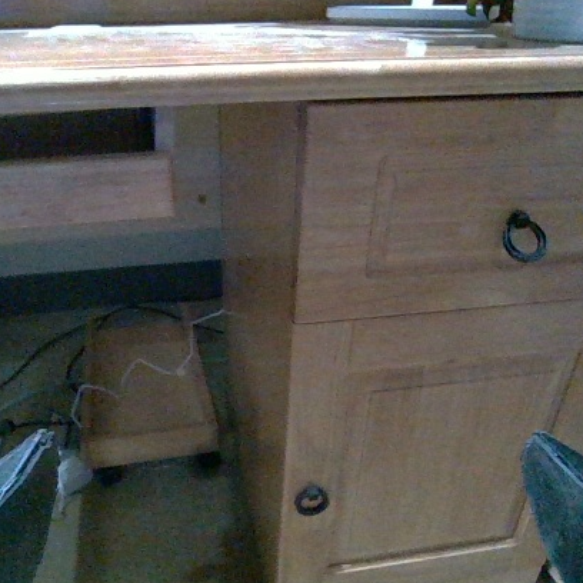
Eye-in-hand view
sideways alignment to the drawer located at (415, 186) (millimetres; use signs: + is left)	-137
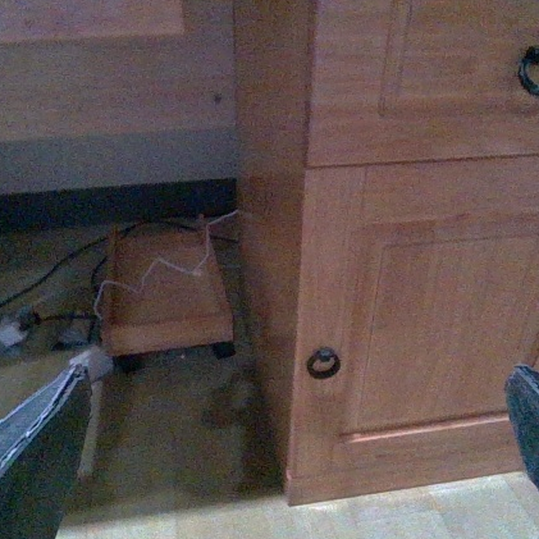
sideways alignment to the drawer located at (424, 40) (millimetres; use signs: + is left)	-135
